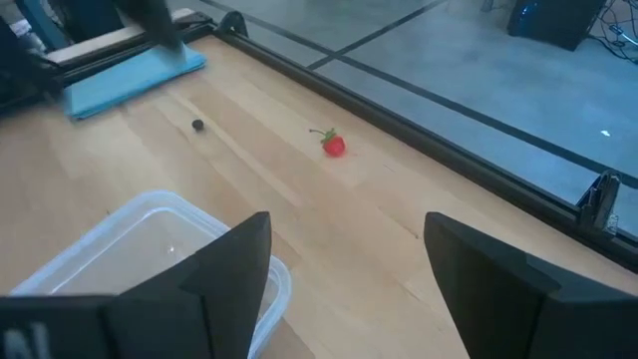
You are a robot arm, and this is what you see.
Can you tell me the distance from the gripper's fingers to the red berry seen at x=334, y=146, in centimeters? Reply in plain English.
=> approx 30.7 centimetres
Can you tell me the distance from the gripper's fingers to the small dark bead seen at x=197, y=124, in centimeters? Reply in plain English.
=> approx 41.3 centimetres
